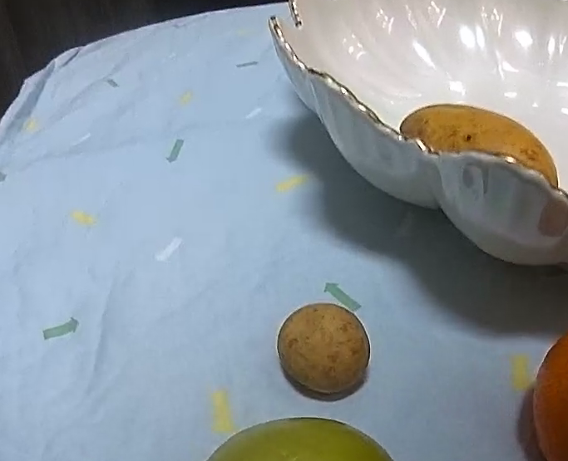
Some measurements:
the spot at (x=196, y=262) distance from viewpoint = 7 inches.
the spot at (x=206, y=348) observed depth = 6 inches.
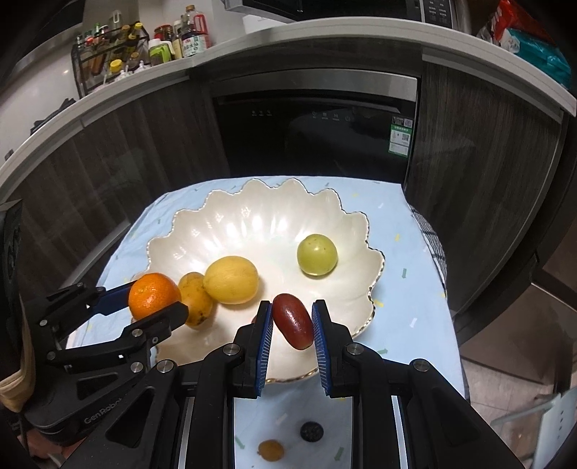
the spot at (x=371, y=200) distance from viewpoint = 14 inches.
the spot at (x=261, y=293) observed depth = 10 inches.
